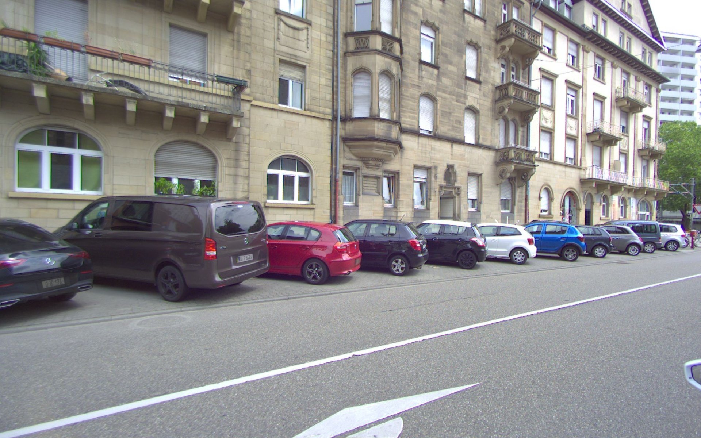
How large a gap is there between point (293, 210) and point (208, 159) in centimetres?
373

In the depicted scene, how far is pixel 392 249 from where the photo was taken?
10432 mm

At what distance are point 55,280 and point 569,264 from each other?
48.9 feet

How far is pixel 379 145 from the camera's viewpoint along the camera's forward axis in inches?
632

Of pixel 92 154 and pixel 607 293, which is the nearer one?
pixel 607 293

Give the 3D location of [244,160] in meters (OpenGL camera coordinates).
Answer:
(-3.96, 2.16, -13.12)

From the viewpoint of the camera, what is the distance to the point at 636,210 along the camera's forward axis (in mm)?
35203

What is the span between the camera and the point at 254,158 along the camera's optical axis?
1379 cm

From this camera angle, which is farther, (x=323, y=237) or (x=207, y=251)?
(x=323, y=237)

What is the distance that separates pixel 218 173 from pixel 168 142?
5.95 feet

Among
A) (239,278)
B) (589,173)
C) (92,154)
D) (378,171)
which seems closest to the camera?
(239,278)

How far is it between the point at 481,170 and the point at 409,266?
12643mm

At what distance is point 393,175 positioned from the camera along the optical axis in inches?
701

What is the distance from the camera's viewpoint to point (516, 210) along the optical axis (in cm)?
2350

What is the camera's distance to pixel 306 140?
15.0 m

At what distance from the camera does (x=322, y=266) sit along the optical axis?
8549 mm

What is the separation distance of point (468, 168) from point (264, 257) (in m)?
16.0

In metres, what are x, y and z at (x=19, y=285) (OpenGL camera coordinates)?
(-4.72, -0.86, -5.09)

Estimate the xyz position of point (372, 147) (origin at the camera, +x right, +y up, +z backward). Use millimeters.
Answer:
(839, 3147, -15893)

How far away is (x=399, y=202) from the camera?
17890mm

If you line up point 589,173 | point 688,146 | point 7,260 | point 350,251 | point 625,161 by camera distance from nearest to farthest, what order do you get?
1. point 7,260
2. point 350,251
3. point 589,173
4. point 625,161
5. point 688,146

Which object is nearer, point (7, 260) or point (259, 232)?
point (7, 260)

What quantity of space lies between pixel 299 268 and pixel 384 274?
7.81 feet
